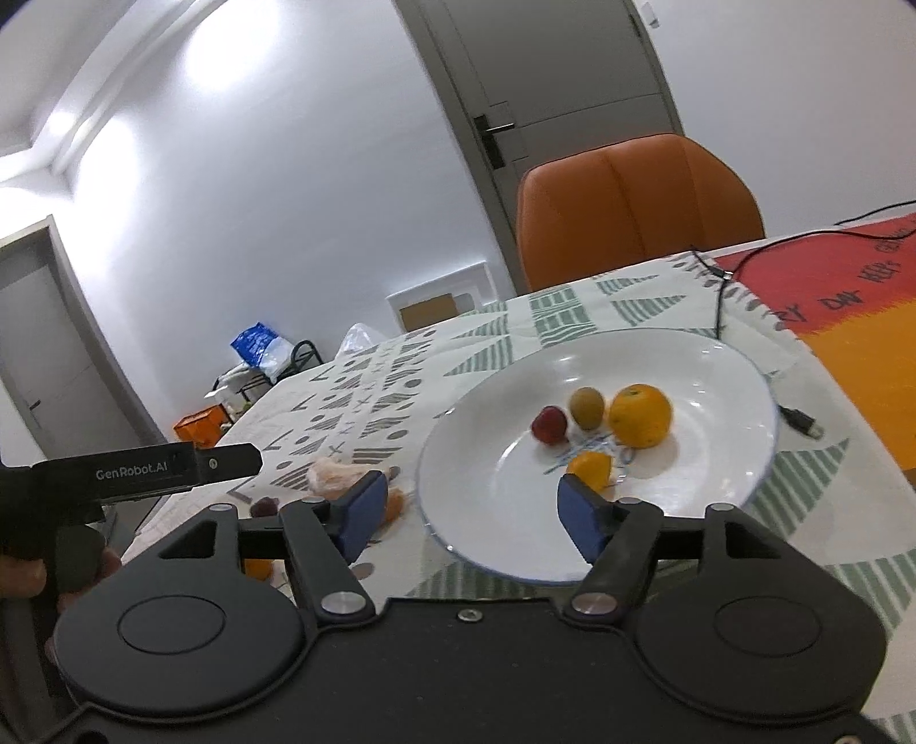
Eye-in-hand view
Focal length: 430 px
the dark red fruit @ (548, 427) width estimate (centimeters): 2
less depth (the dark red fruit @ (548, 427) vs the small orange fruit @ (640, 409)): small orange fruit
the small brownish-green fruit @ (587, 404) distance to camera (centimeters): 26
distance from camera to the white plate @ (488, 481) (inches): 10
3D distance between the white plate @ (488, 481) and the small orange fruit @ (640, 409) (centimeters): 10
